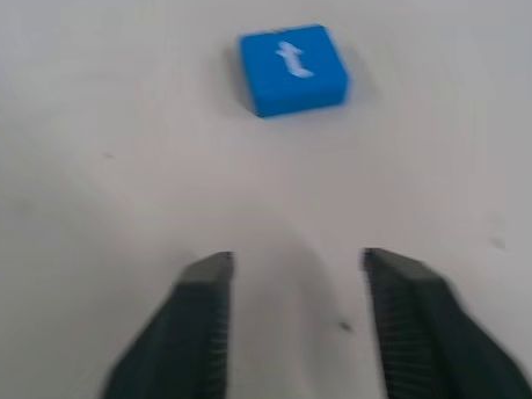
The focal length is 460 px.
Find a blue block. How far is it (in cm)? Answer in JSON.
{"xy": [294, 67], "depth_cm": 14.2}
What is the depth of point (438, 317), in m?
0.07
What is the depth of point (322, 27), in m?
0.15
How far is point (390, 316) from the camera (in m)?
0.09
